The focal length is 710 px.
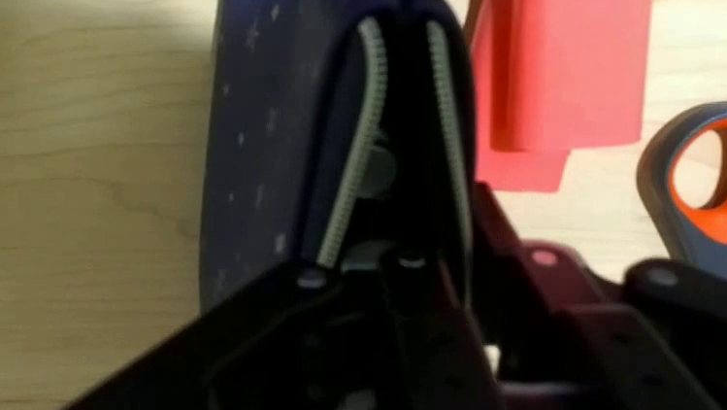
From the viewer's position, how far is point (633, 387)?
92 mm

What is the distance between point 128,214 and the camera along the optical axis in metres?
0.265

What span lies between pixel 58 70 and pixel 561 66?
169 millimetres

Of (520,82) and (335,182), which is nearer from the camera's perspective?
(335,182)

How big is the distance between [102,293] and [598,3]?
0.208 m

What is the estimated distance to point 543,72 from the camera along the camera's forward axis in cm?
22.4

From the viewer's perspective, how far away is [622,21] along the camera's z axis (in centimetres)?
21.8

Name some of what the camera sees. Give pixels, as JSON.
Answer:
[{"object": "purse", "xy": [263, 102]}]

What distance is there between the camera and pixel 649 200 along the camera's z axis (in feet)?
0.893

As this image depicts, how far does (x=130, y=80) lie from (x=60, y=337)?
4.44 inches

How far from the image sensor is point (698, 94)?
0.260 m

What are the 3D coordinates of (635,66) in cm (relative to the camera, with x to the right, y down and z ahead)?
(8.2, -4.2, 22.1)

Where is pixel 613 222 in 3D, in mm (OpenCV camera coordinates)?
(94, 6, 277)

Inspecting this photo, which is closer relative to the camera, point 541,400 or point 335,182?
point 541,400

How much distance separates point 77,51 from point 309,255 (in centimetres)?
14.9

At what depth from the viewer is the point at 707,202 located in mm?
274

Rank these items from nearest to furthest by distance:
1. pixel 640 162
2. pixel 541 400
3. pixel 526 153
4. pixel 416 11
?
pixel 541 400 < pixel 416 11 < pixel 526 153 < pixel 640 162

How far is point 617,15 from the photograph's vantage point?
0.217 metres
